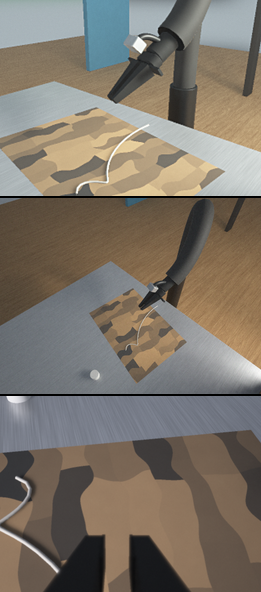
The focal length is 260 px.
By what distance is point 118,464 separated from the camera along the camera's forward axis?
27.9 cm

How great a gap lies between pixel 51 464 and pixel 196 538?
16.4cm

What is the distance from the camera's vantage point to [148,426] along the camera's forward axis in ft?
1.054

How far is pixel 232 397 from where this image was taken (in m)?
0.368

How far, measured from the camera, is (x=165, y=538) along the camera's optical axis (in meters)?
0.227

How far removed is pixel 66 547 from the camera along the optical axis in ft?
0.714

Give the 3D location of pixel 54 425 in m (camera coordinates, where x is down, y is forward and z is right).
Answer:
(-0.084, 0.315, -0.094)

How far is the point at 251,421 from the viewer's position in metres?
0.335

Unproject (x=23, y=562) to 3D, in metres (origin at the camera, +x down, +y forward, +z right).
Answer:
(0.055, 0.208, -0.087)

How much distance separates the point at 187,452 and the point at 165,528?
10.3cm

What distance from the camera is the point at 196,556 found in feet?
0.720

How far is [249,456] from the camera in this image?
0.295 m

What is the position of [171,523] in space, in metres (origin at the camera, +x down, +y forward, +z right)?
(0.026, 0.237, 0.036)

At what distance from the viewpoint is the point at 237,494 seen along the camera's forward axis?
0.858 ft
